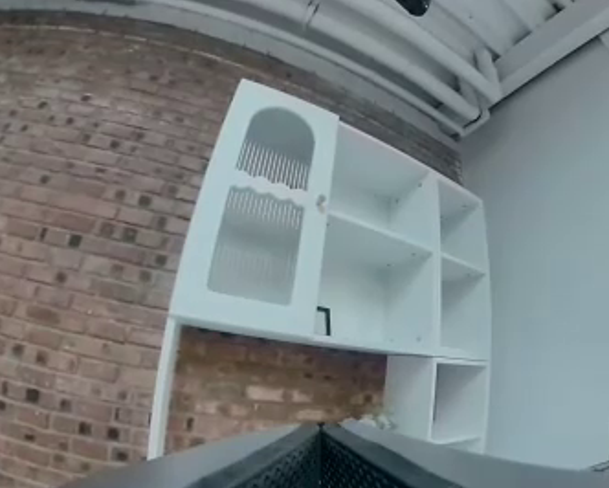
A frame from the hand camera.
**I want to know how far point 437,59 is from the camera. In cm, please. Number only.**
110.6

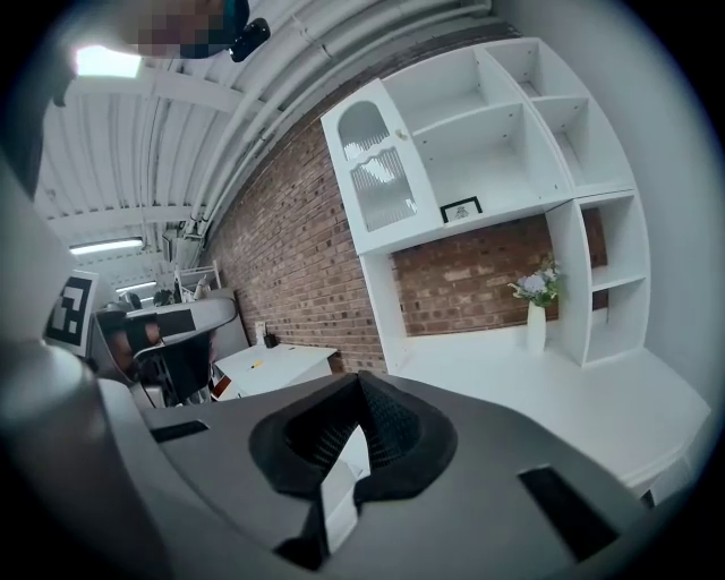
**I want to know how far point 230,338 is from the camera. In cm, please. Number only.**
173.2

